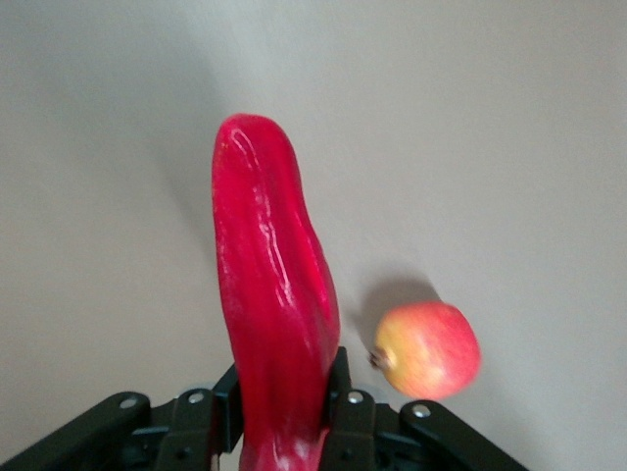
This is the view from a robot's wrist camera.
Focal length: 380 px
**Question:** Depth to the point at (62,108), please. (in mm)
**Answer:** 304 millimetres

**Question:** Could you estimate how far the chili at (274,285) is from the camera? (in mm)
**Answer:** 115 millimetres

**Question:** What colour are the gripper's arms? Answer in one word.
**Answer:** Black

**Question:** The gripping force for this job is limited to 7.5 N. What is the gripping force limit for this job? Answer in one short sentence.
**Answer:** The gripping force limit is 7.5 N.

**Question:** What's the z-distance of the fruit at (428,350) from the camera? (in mm)
**Answer:** 271 millimetres

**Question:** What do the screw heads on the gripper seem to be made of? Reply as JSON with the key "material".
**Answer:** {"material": "metal"}

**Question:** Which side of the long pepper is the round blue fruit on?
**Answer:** Right side, but it's red and yellow.

